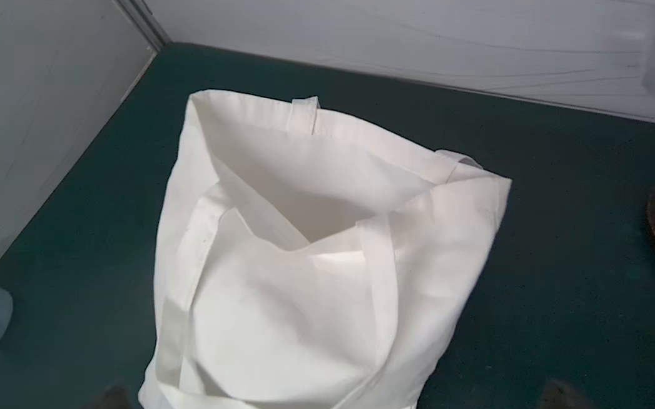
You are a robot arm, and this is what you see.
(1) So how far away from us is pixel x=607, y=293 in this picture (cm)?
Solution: 42.4 cm
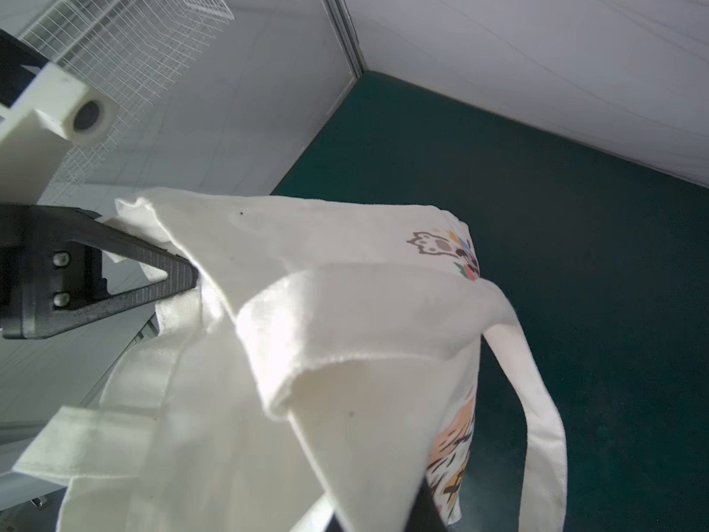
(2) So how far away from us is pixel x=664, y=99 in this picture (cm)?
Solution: 38.4 cm
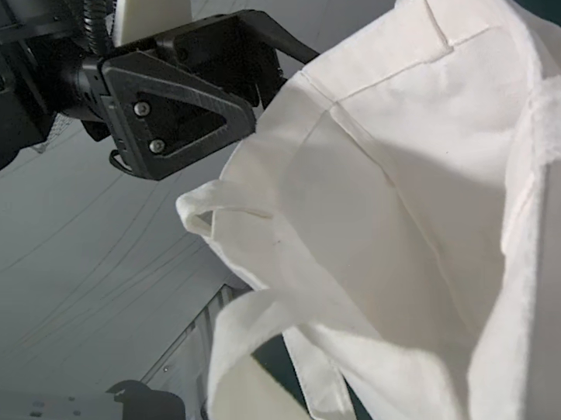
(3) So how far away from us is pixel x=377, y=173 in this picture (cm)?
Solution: 25.9 cm
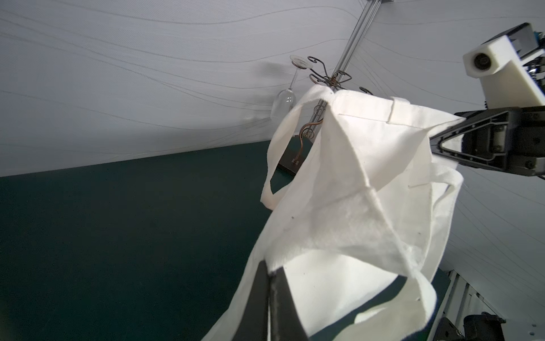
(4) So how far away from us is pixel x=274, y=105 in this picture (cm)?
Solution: 58.9 cm
